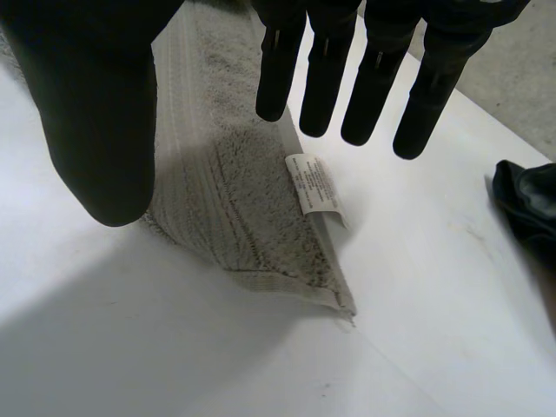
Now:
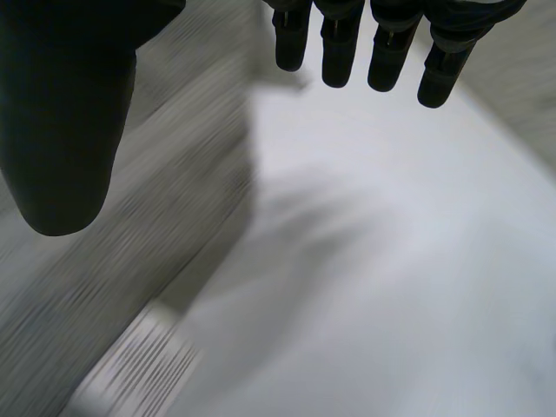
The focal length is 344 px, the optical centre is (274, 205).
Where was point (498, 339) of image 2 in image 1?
[440, 210]
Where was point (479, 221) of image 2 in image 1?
[395, 111]
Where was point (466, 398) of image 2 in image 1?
[428, 267]
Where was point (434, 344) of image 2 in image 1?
[386, 224]
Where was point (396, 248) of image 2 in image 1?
[324, 139]
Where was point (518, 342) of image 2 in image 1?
[457, 210]
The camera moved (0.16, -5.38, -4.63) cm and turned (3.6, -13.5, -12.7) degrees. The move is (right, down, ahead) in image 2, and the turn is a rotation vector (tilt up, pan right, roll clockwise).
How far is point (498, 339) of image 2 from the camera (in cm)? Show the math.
Match in image 1: (440, 210)
Lens distortion: small
Without the rotation = (440, 210) rotated by (-3.6, 13.5, 12.7) degrees = (547, 287)
Disparity in y = 287 - 339 = -52 px
Pixels from centre = 287 - 205 = 82 px
Depth = (focal length * move down - pixels from centre * move ahead) / disparity = (344 * (-5.38) - 82 * (-4.63)) / (-52) = (-1850.72 - (-379.66)) / (-52) = -1471.06 / (-52) = 28.3 cm
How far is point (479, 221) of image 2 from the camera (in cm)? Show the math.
Match in image 1: (395, 111)
Lens distortion: small
Without the rotation = (395, 111) rotated by (-3.6, 13.5, 12.7) degrees = (512, 165)
Disparity in y = 165 - 221 = -56 px
Pixels from centre = 165 - 205 = -40 px
Depth = (focal length * move down - pixels from centre * move ahead) / disparity = (344 * (-5.38) - (-40) * (-4.63)) / (-56) = (-1850.72 - 185.2) / (-56) = -2035.92 / (-56) = 36.4 cm
